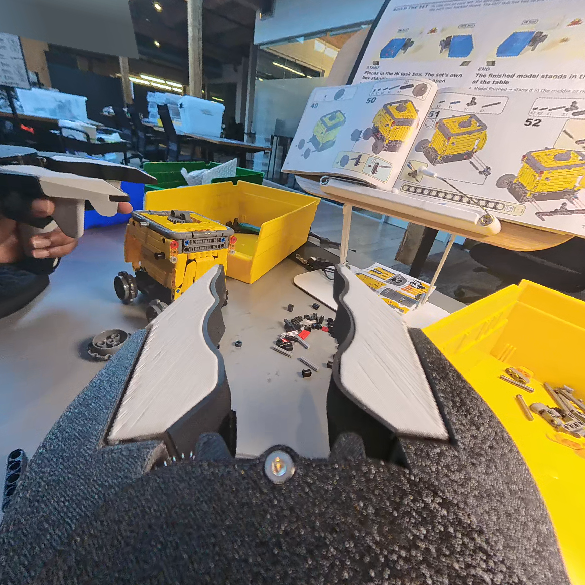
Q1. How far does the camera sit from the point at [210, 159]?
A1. 3.85 m.

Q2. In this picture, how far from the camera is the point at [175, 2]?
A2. 4.83 m.

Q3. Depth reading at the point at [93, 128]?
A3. 1.76 m.

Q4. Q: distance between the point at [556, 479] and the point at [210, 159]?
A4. 4.40 m.

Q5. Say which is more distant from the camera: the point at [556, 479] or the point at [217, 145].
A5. The point at [217, 145].

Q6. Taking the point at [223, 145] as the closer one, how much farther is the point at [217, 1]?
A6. 1.41 m.

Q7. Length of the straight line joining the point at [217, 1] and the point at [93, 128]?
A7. 4.98 m.

